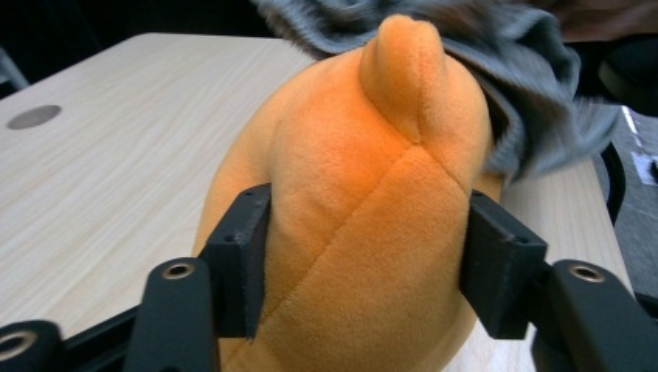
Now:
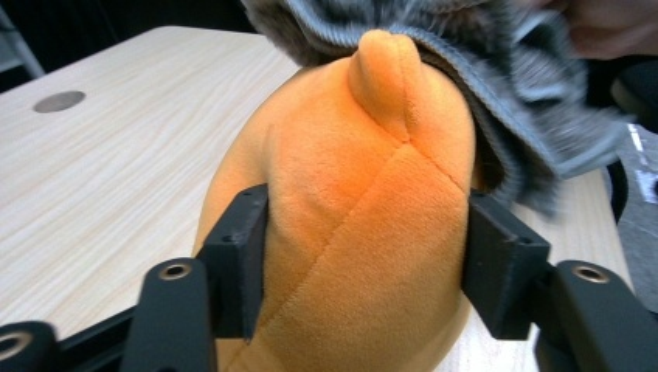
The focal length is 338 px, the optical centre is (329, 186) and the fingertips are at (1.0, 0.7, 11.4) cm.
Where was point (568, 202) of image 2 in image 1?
[561, 191]
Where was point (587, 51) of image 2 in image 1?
[587, 35]
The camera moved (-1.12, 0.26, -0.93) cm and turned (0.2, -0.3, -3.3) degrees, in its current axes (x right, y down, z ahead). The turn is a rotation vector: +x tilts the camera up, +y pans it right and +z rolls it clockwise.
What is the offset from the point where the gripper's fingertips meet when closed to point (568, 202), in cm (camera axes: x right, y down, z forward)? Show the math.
Match in image 1: (561, 191)
Lens distortion: small
Without the rotation = (561, 191) rotated by (-0.2, 0.3, 3.3) degrees = (563, 206)
Disparity in x = 563 − 568 = -5 px, too small to triangulate
Depth ≈ 23.1 cm
Right of the camera ≈ 16.6 cm
Down from the camera ≈ 1.1 cm
Offset = (right, down, depth) − fingertips = (16.6, 1.1, 23.1) − (1.0, 0.7, 11.4) = (15.6, 0.4, 11.7) cm
If I closed now, would that point be between the fingertips? no
